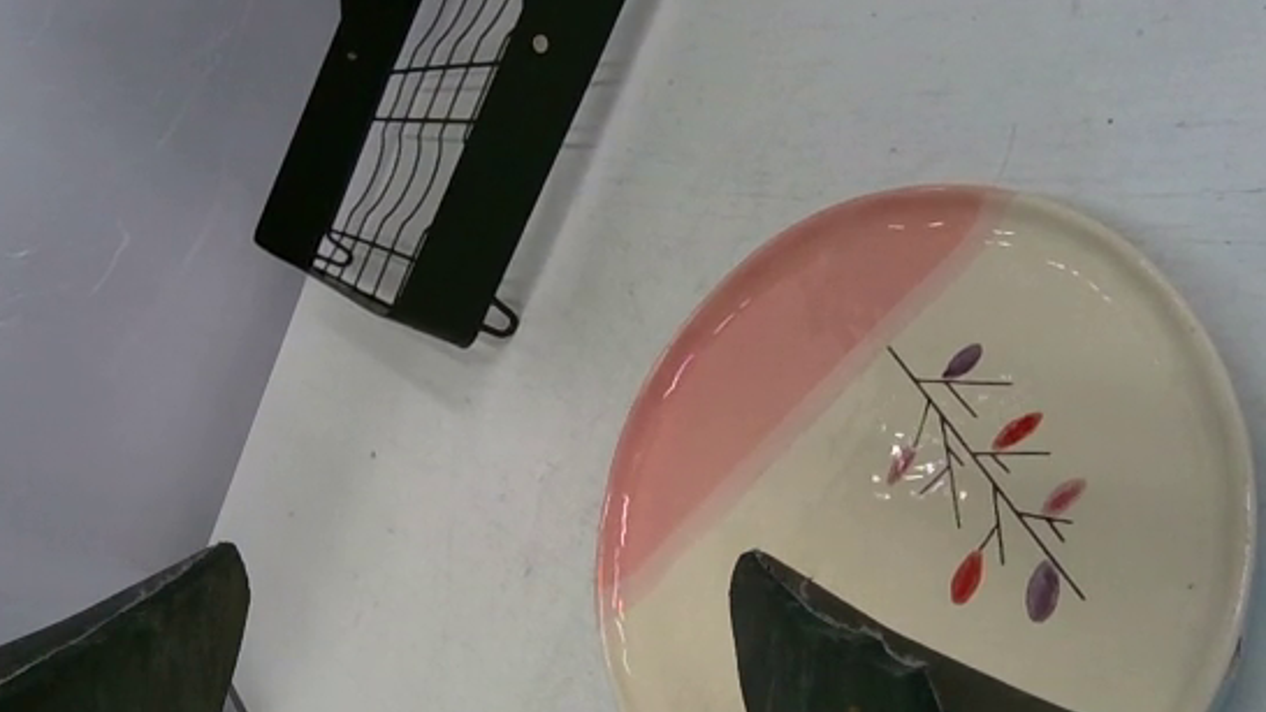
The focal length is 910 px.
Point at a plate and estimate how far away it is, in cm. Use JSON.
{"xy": [944, 397], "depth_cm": 25.7}
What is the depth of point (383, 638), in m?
0.517
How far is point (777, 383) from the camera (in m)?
0.308
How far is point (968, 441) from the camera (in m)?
0.248
